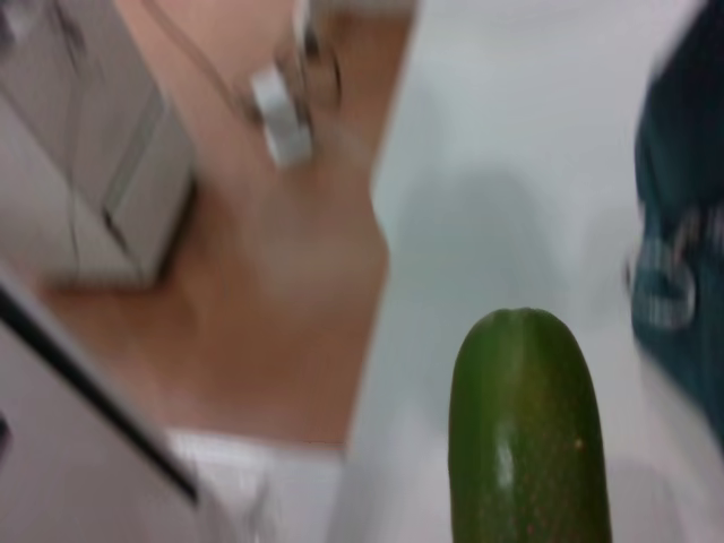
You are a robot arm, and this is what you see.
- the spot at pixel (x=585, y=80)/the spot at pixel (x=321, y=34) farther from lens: spot at pixel (x=321, y=34)
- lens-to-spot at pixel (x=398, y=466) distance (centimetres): 32.2
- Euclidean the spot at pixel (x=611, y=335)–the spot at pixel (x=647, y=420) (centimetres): 4.4
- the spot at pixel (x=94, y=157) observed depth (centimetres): 98.2
